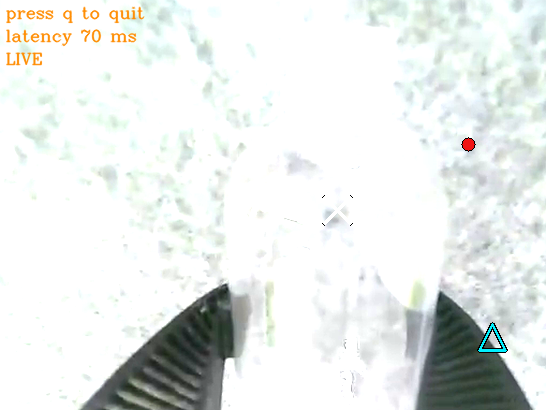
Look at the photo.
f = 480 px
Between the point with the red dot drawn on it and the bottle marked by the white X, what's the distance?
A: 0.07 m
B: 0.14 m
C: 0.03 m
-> C
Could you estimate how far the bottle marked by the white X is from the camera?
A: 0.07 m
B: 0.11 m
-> B
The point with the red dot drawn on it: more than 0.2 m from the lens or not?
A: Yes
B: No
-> B
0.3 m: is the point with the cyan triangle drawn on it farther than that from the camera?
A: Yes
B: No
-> B
